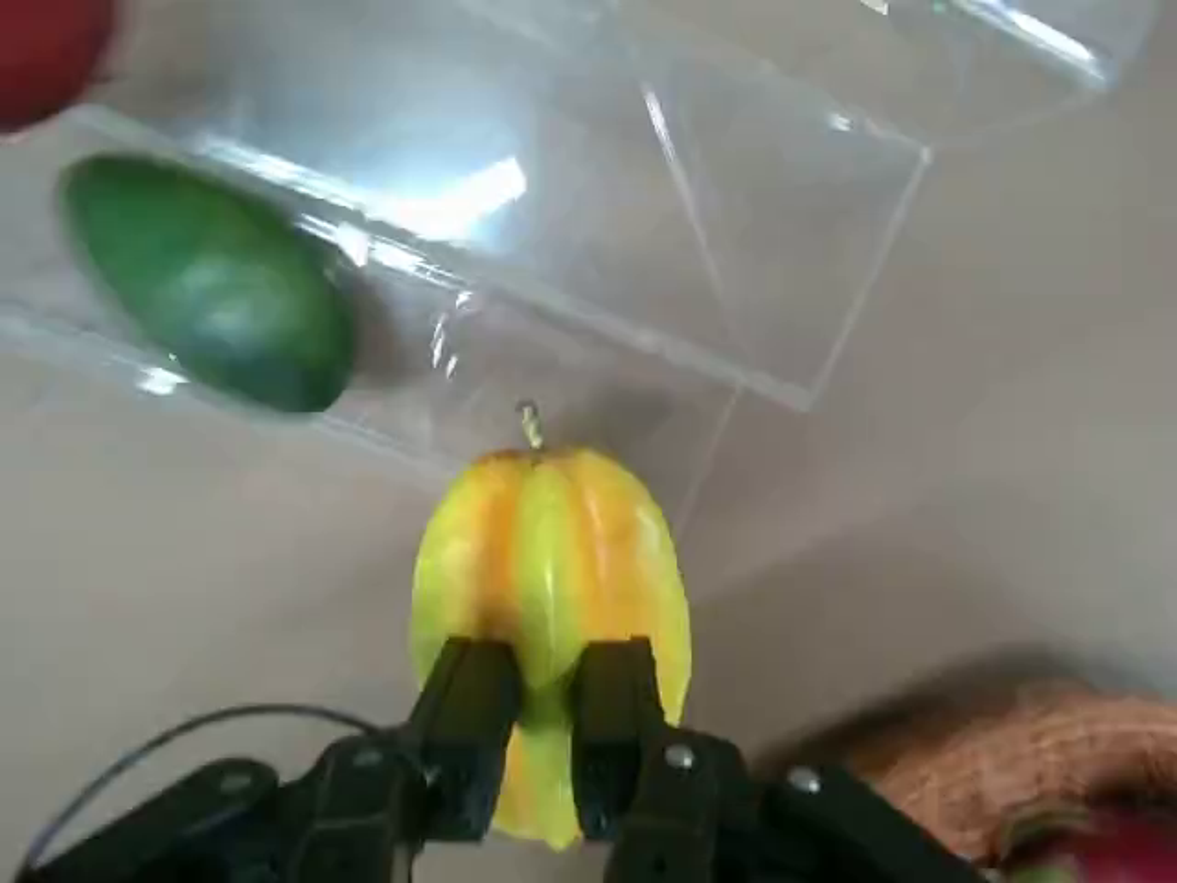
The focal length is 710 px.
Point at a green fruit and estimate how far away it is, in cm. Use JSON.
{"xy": [212, 276], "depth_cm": 19.2}
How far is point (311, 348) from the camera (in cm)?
20.6
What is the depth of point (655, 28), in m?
0.26
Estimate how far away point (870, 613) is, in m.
0.34
